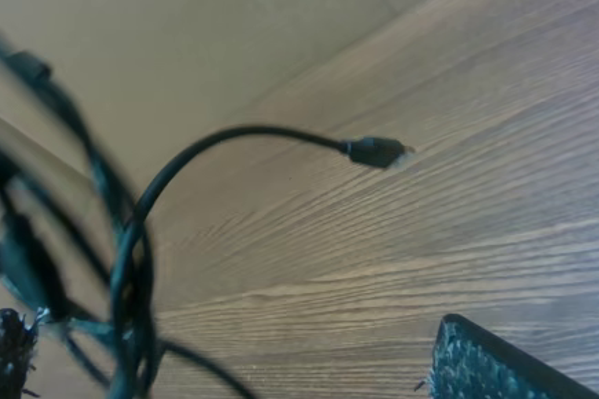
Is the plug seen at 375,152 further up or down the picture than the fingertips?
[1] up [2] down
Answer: 1
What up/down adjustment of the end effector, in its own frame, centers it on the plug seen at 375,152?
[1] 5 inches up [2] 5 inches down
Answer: 2
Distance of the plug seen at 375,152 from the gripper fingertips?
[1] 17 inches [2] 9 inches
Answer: 1
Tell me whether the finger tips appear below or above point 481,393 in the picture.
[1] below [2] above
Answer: 2
